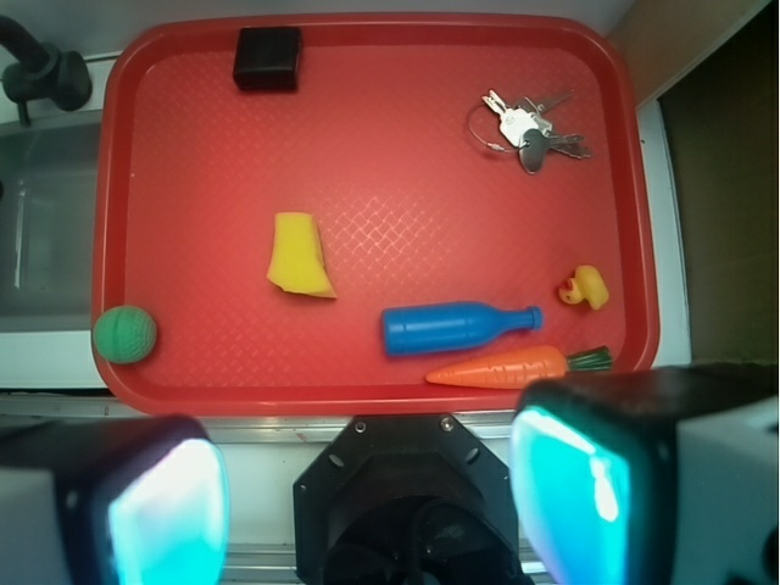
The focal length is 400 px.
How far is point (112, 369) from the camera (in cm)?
26.5
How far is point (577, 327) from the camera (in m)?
0.28
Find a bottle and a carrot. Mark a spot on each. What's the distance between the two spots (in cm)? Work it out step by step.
Bottle: at (451, 327), depth ≈ 25.7 cm
Carrot: at (500, 366), depth ≈ 26.2 cm
Offset across the image ≈ 4.2 cm
Depth offset = 26.2 − 25.7 = 0.5 cm
Distance = √(offset across the image² + depth offset²) = √(4.2² + 0.5²) = 4.2 cm
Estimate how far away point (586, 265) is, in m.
0.29
